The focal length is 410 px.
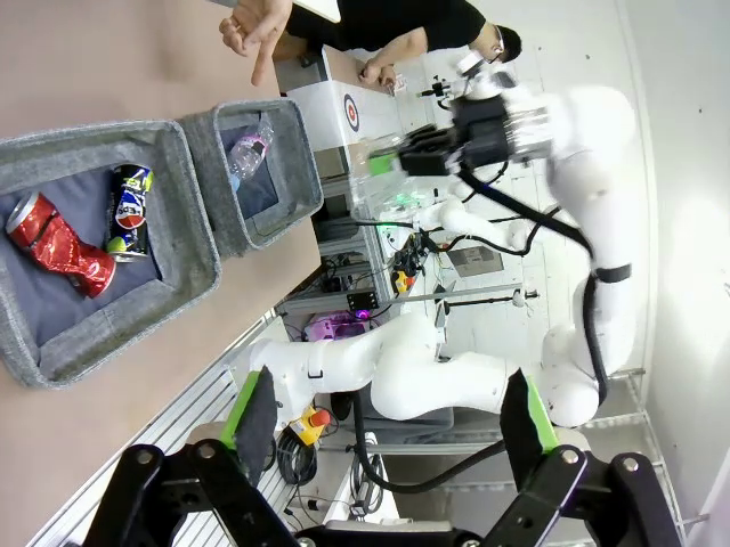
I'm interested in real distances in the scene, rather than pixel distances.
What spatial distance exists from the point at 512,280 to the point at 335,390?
3.010 meters

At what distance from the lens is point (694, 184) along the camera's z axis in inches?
91.62

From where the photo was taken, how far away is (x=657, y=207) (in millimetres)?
3002

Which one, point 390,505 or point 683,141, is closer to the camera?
point 390,505

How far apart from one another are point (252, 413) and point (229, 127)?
64.9cm

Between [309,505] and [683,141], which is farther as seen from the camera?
[683,141]

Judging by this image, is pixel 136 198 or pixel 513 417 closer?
pixel 513 417

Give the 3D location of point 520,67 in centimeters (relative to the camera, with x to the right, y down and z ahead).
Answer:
(128.4, -179.5, 305.7)

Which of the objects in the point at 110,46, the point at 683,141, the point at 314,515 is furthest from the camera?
the point at 683,141

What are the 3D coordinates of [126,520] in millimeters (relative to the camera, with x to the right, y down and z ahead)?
(-56, 56, 72)

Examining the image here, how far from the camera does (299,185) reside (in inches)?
31.95

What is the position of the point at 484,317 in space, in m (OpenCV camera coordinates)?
(1.054, 0.353, 3.719)

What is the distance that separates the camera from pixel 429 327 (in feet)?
2.732

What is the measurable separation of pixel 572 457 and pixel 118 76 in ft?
1.990

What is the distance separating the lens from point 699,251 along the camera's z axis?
2359 millimetres

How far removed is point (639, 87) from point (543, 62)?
898 mm

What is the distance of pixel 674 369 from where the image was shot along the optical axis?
281.7 cm

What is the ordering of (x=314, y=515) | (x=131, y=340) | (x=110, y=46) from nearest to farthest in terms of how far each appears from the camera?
(x=131, y=340) < (x=110, y=46) < (x=314, y=515)

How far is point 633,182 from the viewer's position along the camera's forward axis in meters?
3.078

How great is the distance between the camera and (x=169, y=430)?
2.093 ft

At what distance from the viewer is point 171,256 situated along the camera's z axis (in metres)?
0.510

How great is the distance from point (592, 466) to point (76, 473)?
1.548ft

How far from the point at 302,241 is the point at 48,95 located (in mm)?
614
